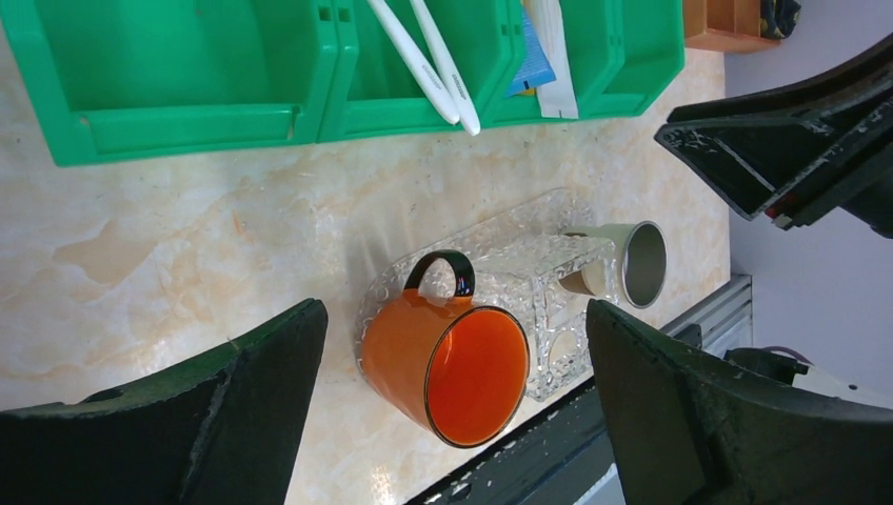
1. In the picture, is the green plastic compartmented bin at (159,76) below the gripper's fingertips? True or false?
false
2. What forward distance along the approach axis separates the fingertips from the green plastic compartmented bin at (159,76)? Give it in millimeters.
145 millimeters
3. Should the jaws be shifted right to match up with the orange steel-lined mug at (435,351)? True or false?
false
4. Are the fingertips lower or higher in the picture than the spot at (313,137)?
lower
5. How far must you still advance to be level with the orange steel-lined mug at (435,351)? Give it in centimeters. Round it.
4 centimeters
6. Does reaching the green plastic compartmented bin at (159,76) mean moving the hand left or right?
left
